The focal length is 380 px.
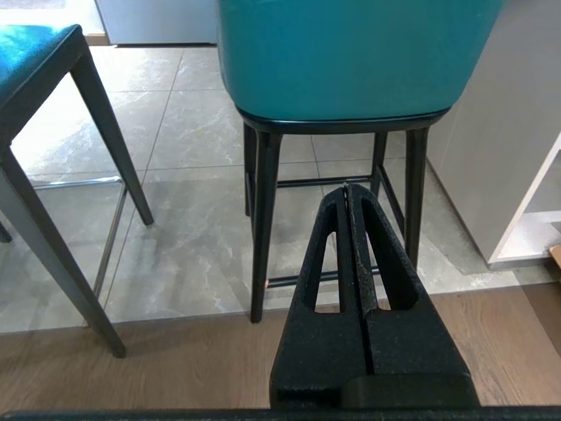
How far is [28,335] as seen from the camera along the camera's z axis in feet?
2.98

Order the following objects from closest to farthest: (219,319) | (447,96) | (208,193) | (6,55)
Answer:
(447,96)
(6,55)
(219,319)
(208,193)

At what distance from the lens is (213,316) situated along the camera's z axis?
0.92m

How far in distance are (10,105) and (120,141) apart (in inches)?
15.04

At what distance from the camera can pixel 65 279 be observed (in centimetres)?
67.6

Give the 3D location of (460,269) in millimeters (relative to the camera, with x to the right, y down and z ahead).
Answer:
(489, 160, 978)

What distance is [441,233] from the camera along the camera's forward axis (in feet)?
3.50

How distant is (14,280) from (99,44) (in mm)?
1481

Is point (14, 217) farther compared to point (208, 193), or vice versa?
point (208, 193)

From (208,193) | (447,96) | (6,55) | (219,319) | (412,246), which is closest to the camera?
(447,96)

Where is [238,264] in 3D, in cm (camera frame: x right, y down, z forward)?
(-10.9, 14.4, 102.6)

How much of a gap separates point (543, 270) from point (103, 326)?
1.09m

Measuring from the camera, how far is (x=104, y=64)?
188.9cm

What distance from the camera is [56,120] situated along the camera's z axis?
5.093 ft

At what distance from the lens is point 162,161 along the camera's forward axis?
1.35 metres

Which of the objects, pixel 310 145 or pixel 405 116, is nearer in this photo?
pixel 405 116

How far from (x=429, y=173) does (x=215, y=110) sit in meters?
0.89

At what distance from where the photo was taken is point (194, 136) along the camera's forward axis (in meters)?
1.46

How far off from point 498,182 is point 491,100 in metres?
0.19

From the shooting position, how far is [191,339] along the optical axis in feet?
2.89

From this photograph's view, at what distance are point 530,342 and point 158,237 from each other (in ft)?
3.28

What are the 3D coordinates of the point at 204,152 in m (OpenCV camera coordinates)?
(-0.267, -0.207, 1.383)
